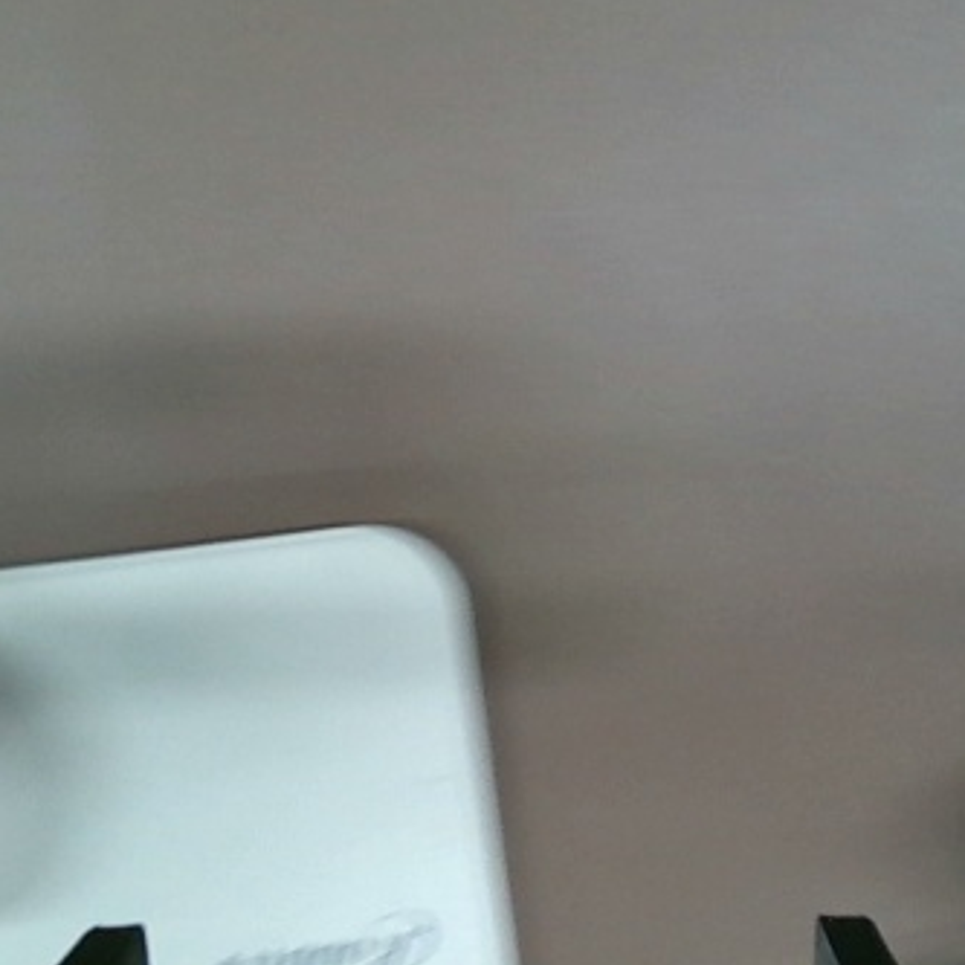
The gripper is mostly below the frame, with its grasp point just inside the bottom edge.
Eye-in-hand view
What is the projected distance from the fingertips to the tray at (201,795) along the approach direction? (in millimetres) -> 250 millimeters.
How far across, left or right, is the tray at (201,795) from the jaws? (in millimetres) -> 124 millimeters left.
